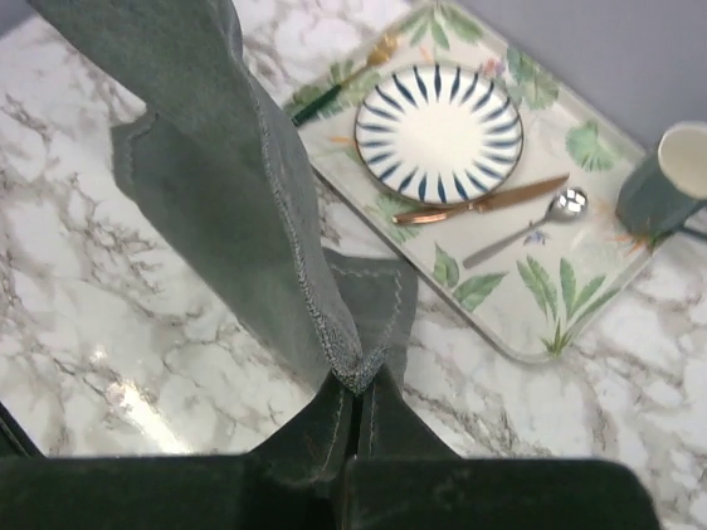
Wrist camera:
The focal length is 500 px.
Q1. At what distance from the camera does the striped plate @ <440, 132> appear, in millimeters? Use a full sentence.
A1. The striped plate @ <440, 132> is at a depth of 602 mm.

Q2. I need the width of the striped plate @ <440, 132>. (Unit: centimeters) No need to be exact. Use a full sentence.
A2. Edge to edge, the striped plate @ <440, 132> spans 20 cm.

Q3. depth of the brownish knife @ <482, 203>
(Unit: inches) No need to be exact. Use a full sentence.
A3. From where the picture was taken, the brownish knife @ <482, 203> is about 23 in away.

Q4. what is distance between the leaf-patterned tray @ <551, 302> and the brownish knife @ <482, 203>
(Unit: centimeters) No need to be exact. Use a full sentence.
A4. The leaf-patterned tray @ <551, 302> and the brownish knife @ <482, 203> sit about 14 cm from each other.

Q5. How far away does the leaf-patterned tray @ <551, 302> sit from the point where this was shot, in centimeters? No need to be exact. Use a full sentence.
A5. The range from the camera to the leaf-patterned tray @ <551, 302> is 55 cm.

